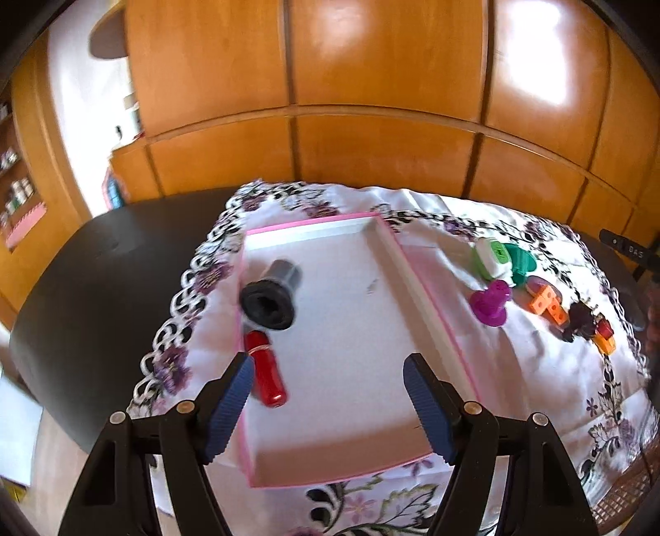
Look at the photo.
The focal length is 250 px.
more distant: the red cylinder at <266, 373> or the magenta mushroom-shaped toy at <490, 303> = the magenta mushroom-shaped toy
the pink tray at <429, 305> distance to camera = 9.6 inches
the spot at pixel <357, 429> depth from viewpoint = 7.4 inches
